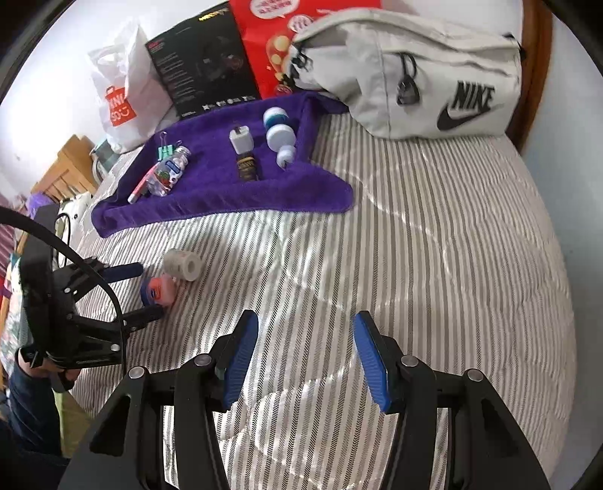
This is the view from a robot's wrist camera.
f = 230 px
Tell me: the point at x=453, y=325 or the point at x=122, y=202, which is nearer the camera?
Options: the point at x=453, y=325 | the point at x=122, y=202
the point at x=453, y=325
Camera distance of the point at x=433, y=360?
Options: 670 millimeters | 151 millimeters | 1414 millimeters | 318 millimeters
151 millimeters
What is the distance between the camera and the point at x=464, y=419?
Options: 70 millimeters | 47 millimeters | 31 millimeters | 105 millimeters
47 millimeters
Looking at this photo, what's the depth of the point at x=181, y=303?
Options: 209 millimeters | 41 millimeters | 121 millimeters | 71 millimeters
209 millimeters
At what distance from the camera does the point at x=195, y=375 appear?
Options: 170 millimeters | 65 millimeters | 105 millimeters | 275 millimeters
65 millimeters
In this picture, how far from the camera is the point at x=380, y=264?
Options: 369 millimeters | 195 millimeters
195 millimeters
